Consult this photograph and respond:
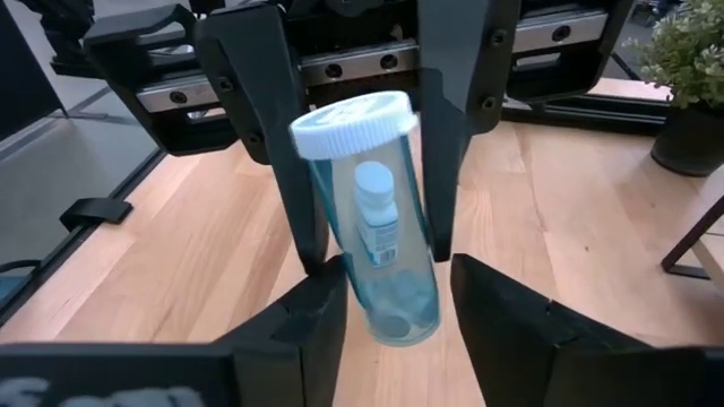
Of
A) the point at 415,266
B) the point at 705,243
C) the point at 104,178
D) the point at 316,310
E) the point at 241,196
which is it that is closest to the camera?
the point at 316,310

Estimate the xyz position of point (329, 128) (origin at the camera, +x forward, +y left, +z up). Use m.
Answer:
(0.074, 0.007, 0.016)

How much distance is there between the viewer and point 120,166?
1.708 metres

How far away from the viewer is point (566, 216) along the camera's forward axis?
1.211 ft

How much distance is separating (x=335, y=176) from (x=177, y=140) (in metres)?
0.113

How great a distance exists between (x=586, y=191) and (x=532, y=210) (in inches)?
3.12

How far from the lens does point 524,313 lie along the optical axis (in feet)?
0.222

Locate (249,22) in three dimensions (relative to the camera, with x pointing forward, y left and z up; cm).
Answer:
(10.7, 3.4, 5.4)

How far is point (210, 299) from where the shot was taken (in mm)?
289

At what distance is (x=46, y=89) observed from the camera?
1872 mm

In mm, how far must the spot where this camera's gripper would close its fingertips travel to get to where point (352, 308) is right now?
191

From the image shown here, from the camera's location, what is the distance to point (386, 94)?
0.278ft

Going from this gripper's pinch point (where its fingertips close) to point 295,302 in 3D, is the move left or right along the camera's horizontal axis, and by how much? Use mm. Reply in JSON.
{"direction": "left", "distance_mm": 24}

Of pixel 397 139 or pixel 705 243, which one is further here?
pixel 705 243

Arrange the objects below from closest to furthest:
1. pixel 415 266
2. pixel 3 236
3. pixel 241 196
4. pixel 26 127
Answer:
1. pixel 415 266
2. pixel 241 196
3. pixel 3 236
4. pixel 26 127

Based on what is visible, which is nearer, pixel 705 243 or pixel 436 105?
pixel 436 105

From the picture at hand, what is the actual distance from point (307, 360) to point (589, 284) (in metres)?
0.324

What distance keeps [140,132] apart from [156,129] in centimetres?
211.2

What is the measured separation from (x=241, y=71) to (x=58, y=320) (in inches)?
11.12

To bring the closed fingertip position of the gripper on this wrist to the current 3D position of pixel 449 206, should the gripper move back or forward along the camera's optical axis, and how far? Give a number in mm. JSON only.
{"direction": "back", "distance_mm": 22}

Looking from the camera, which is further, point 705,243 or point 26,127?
point 26,127

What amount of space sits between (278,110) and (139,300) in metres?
0.258

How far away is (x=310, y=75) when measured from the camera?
0.132m

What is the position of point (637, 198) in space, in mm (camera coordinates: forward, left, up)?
(393, -298, 7)

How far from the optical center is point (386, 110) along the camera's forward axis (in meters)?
0.075

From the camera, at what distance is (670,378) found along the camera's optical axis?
3.8 centimetres

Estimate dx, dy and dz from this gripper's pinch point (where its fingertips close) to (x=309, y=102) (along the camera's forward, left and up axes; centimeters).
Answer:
(3.5, 3.2, 5.9)
